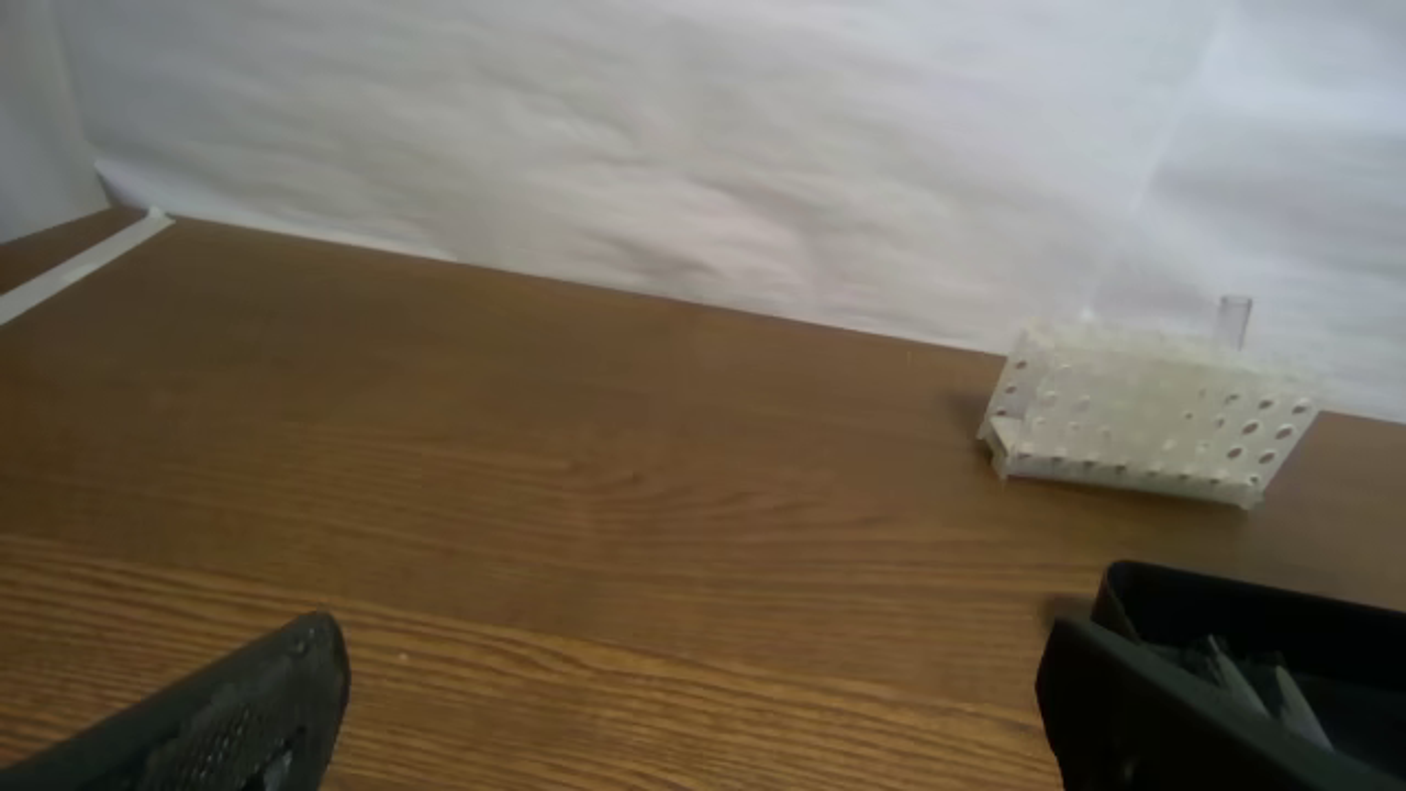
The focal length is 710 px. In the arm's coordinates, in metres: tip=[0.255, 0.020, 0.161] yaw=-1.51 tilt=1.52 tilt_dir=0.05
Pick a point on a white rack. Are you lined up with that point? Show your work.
White rack: pixel (1143, 411)
Going straight down, the gripper lands: below the image
Gap right in the image ~ 0.292 m
Gap up in the image ~ 0.321 m
Image right, in the arm's axes = (cos(yaw), sin(yaw)) = (cos(-1.51), sin(-1.51)) = (0.061, -0.998)
Image up, in the arm's axes = (-sin(yaw), cos(yaw)) = (0.998, 0.061)
Move = gap right * image right + gap up * image up = 0.292 * (0.061, -0.998) + 0.321 * (0.998, 0.061) = (0.338, -0.272) m
Target = tip + move = (0.255, 0.020) + (0.338, -0.272) = (0.593, -0.252) m
Distance to move = sqrt(0.338**2 + (-0.272)**2) = 0.434 m
Lined up (within 0.02 m)? 0.434 >= 0.02, so no
